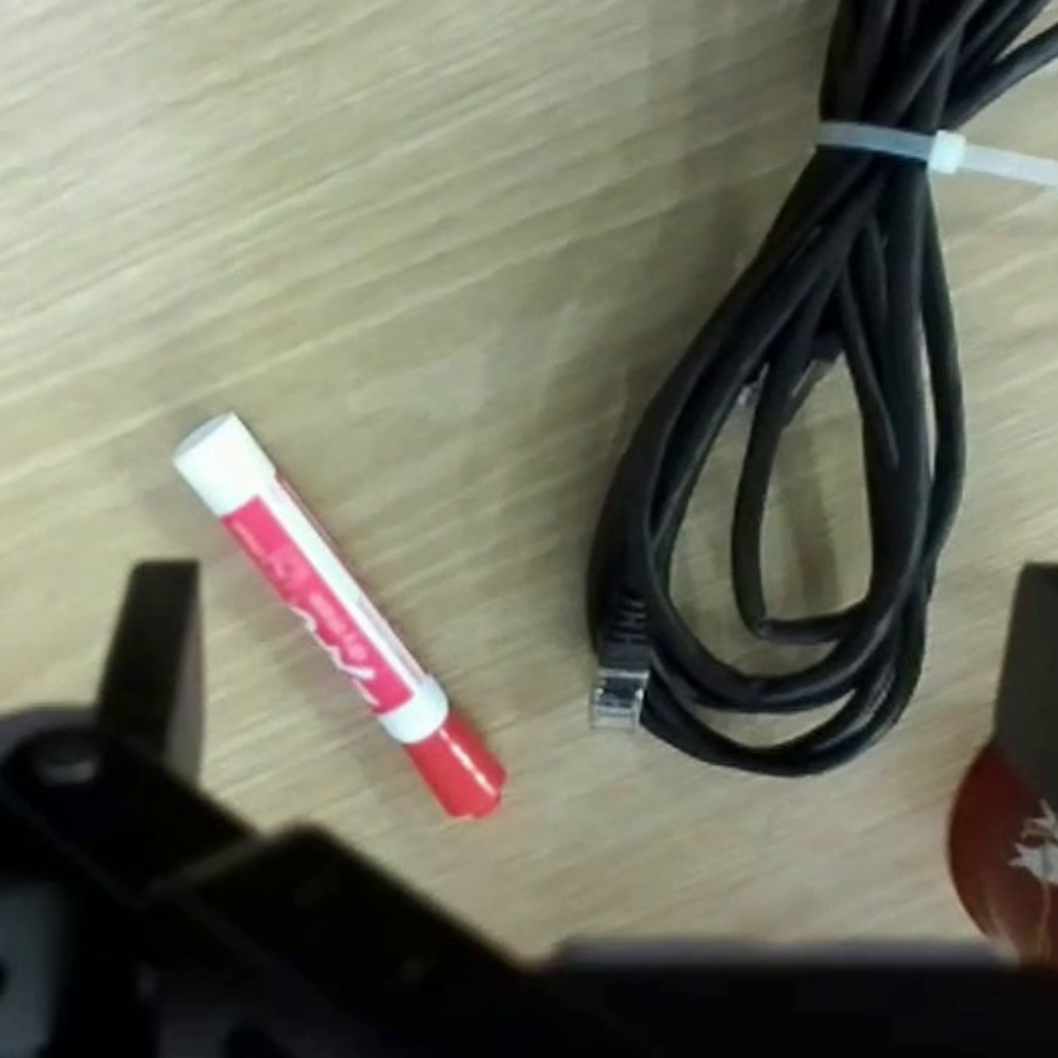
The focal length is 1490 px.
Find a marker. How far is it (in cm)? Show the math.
Pixel: (220, 459)
Edges: (199, 431), (491, 811)
Apparent span = √((491 − 199)² + (811 − 431)²) = 479 px
Physical span ≈ 12.2 cm
Distance from the camera = focal length × physical span ÷ apparent span = 1490 × 12.2 ÷ 479 = 37.9 cm
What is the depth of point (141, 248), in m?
0.345
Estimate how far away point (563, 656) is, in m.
0.376
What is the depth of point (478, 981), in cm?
8.5
